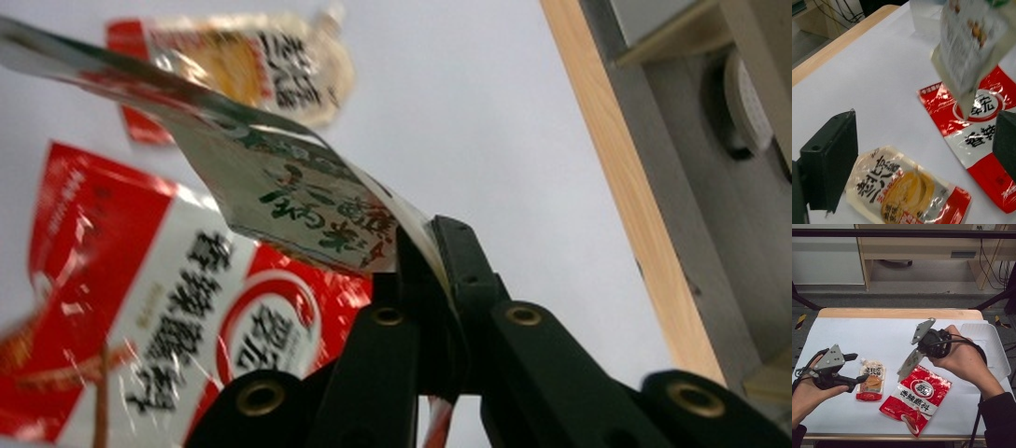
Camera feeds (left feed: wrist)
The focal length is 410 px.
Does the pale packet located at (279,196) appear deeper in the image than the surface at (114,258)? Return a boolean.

False

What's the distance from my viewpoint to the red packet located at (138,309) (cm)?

Depth: 23.0 centimeters.

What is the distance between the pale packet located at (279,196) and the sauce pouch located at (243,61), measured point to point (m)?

That's roughly 0.200 meters.

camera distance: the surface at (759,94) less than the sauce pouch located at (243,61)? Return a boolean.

False

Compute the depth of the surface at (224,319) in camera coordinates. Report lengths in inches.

The camera is 10.0 inches from the surface at (224,319).

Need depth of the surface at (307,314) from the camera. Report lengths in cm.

It's roughly 27.3 centimeters from the lens.

